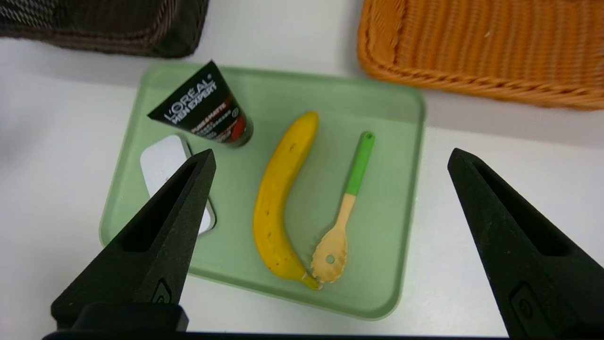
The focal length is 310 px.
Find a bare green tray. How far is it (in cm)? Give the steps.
Position in the image: (359, 105)
Edges: (243, 287), (296, 73)
Size in pixels = sqrt((296 - 243)**2 + (287 - 73)**2) = 220 px
Physical size ~ 27.2 cm
Distance = focal length * physical size / size in pixels = 310 * 27.2 / 220 = 38.3 cm
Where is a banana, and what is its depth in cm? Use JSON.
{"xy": [277, 254], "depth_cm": 32.9}
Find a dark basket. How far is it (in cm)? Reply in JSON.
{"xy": [124, 22], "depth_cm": 44.8}
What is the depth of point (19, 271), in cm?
42.0
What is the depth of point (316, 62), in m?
0.397
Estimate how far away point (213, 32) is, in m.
0.436
